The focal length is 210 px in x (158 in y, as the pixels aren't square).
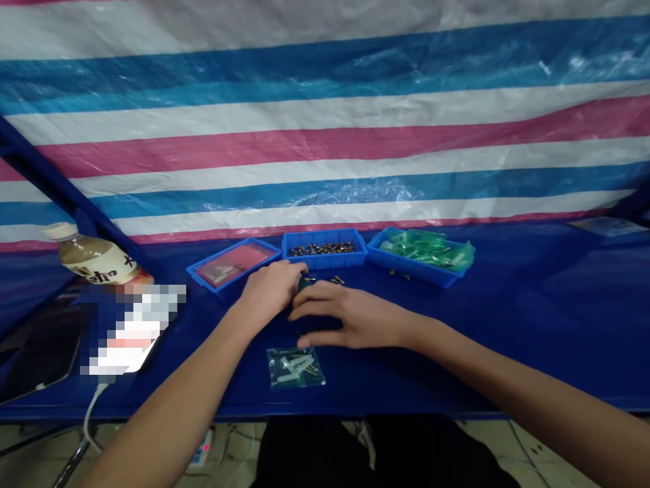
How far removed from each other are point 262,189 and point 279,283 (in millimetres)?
321

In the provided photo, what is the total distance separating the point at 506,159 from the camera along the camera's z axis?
1.570 feet

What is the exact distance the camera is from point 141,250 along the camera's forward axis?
510 millimetres

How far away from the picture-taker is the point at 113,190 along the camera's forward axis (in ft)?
1.25

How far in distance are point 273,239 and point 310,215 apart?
121 millimetres

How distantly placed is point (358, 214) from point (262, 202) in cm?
23.3

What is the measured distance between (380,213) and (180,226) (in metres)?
0.48

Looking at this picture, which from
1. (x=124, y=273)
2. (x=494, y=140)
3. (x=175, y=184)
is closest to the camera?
(x=124, y=273)

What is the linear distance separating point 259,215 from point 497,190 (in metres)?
0.52

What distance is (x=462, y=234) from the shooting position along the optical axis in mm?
579

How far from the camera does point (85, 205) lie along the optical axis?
36.7 centimetres

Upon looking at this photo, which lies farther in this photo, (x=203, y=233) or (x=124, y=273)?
(x=203, y=233)

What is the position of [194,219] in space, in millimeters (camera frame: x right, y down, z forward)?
(-314, -80, 474)

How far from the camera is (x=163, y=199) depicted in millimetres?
427

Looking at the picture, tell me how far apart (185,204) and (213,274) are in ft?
0.85

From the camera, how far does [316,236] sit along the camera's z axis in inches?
17.26

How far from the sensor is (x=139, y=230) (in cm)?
45.4

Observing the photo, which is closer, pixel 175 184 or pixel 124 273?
pixel 124 273

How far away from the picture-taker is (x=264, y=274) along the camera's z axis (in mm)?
286

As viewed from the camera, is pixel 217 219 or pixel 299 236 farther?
pixel 217 219

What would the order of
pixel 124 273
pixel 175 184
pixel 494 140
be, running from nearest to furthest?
pixel 124 273
pixel 175 184
pixel 494 140

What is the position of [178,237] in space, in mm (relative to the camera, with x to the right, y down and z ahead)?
(-360, -23, 477)

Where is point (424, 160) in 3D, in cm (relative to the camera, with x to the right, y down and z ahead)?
(20.4, -23.3, 48.7)
